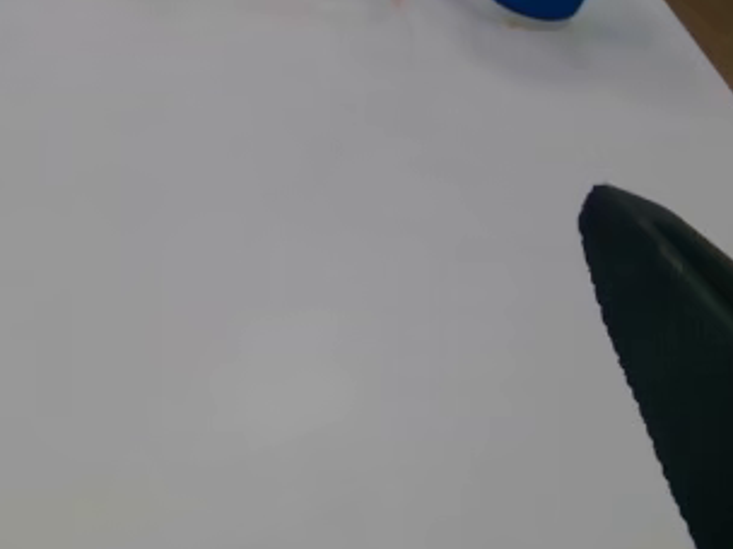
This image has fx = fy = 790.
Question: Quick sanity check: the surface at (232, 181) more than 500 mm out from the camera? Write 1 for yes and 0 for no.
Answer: 0

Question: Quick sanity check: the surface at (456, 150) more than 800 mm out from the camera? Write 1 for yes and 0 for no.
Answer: 0

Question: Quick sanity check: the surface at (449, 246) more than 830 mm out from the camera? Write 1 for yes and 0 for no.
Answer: 0

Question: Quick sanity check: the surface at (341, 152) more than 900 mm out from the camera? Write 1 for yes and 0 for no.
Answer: 0

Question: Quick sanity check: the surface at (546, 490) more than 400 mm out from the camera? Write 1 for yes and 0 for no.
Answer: 0

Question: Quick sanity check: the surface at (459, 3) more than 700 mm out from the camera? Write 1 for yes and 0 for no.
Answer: 0

